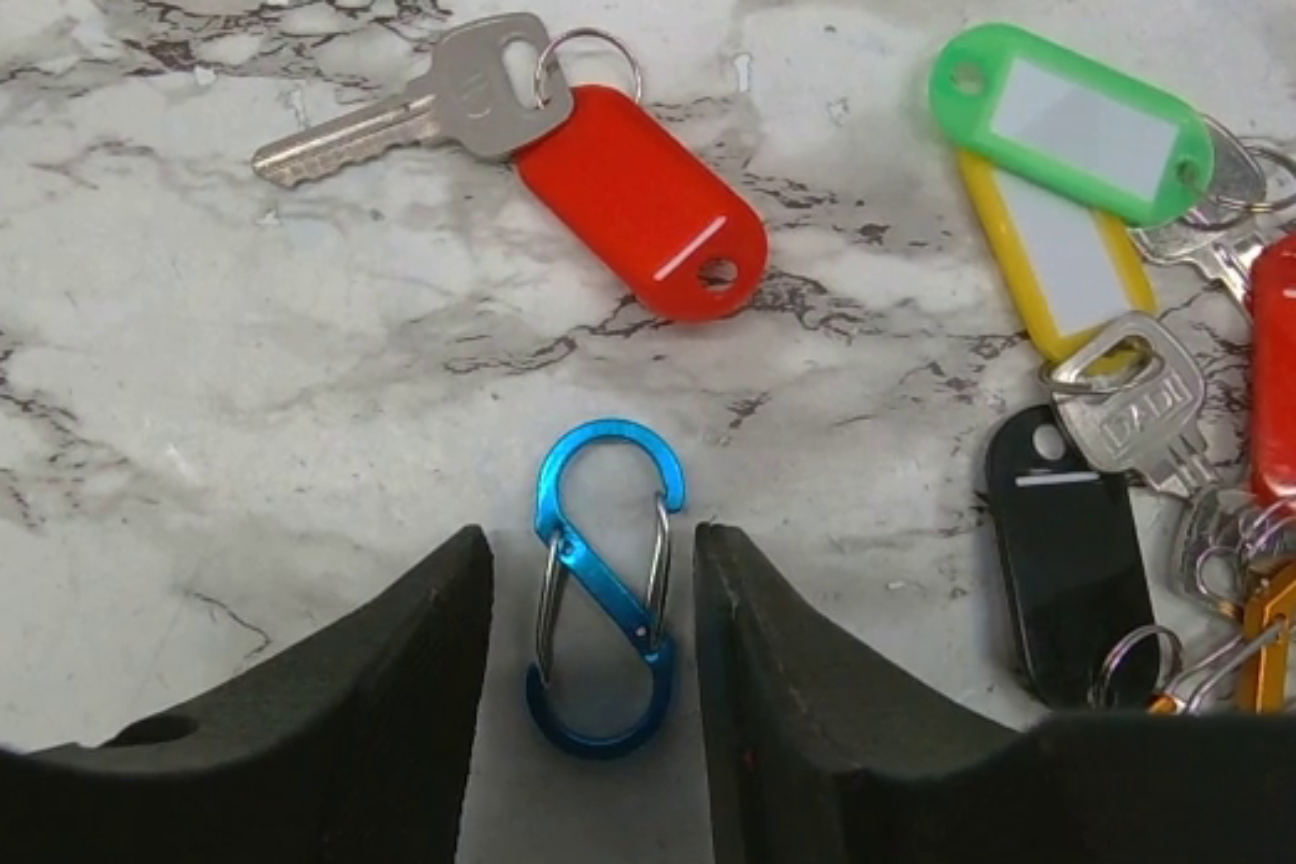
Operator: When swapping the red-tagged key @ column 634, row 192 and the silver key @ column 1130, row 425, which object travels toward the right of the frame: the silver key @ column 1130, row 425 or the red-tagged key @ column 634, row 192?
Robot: The red-tagged key
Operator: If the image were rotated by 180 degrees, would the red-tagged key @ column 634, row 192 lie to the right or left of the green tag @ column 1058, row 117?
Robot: Right
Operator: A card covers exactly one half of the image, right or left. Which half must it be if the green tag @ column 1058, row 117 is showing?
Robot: Left
